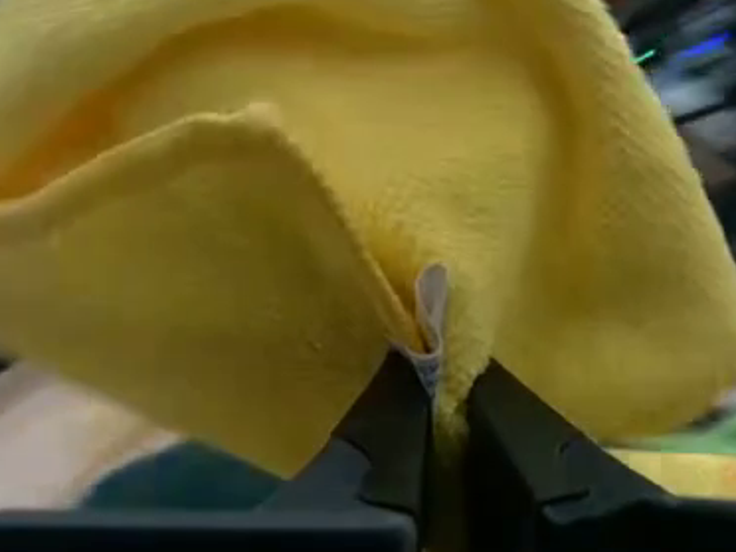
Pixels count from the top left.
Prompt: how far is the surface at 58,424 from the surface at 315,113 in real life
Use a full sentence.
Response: Taking depth into account, the surface at 315,113 and the surface at 58,424 are 36.5 cm apart.

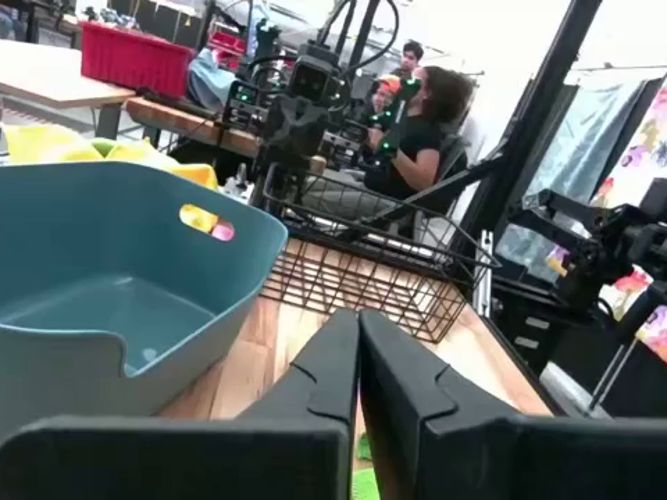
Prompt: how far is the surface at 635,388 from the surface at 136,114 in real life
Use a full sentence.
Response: Taking depth into account, the surface at 136,114 and the surface at 635,388 are 273.7 cm apart.

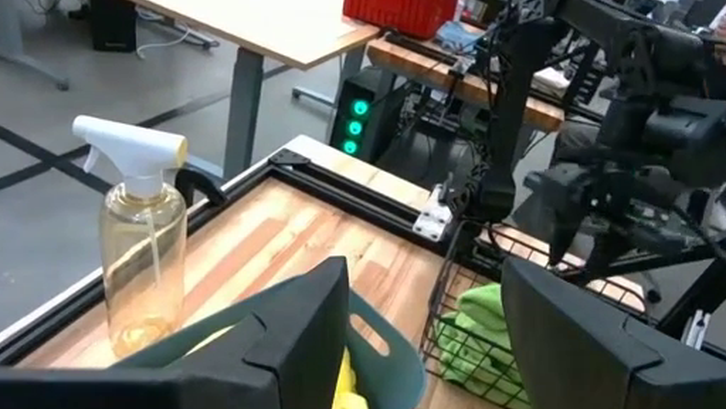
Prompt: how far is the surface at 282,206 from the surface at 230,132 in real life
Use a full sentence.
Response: Taking depth into account, the surface at 230,132 and the surface at 282,206 are 138.3 cm apart.

